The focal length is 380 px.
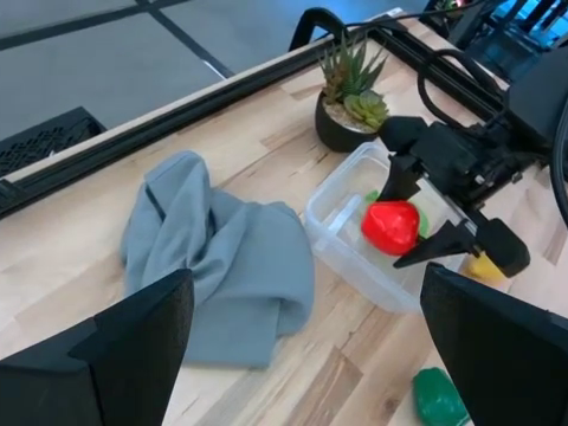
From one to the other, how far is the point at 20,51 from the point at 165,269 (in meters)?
1.815

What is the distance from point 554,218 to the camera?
2.077 feet

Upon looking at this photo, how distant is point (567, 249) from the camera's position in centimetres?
59.8

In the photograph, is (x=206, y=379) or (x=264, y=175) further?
(x=264, y=175)

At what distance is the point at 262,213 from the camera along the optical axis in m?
0.408

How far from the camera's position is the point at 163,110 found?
0.488 meters

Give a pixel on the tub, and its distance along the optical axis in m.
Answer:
(343, 225), 0.489 m

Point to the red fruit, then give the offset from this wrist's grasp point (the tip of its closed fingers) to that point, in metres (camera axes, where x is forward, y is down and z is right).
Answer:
(391, 227), offset (0.285, -0.005, 0.103)

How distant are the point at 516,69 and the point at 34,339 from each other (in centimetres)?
295.8

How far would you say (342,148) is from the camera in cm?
54.5

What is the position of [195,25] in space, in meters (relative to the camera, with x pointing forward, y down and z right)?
(2.107, -1.038, -0.490)

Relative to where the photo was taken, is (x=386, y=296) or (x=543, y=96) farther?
(x=386, y=296)

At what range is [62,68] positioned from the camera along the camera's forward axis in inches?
64.41

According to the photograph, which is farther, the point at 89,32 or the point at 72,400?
the point at 89,32

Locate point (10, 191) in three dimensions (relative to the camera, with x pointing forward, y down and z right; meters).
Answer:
(0.350, -0.021, -0.259)

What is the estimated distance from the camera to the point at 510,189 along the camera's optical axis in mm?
642

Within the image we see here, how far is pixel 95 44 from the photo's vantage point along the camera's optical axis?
1.780m

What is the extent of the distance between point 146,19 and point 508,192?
6.611ft

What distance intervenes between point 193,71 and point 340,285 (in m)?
1.720
